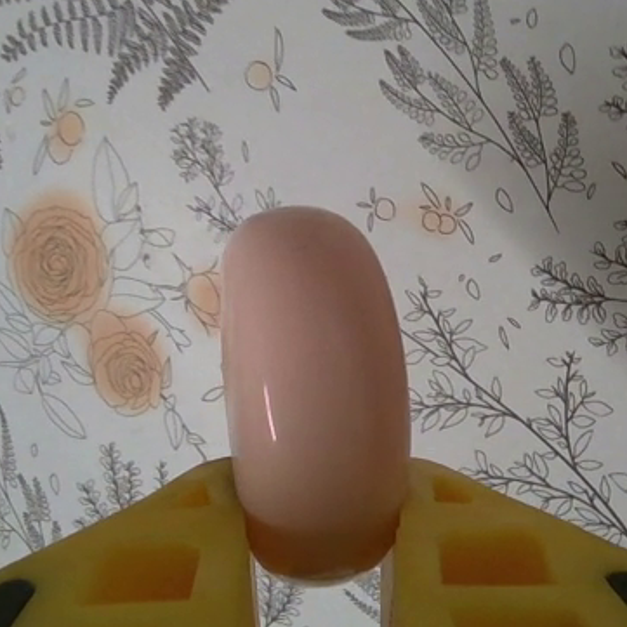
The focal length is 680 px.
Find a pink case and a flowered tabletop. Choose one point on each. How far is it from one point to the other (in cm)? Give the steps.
Pink case: pixel (313, 363), depth ≈ 7.2 cm
Flowered tabletop: pixel (617, 172), depth ≈ 16.0 cm
Difference across the image ≈ 7.8 cm
Depth difference = 16.0 - 7.2 = 8.8 cm
Total distance = √(difference across the image² + depth difference²) = √(7.8² + 8.8²) = 11.8 cm
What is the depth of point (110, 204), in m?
0.211
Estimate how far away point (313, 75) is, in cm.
18.5
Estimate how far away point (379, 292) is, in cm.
7.9
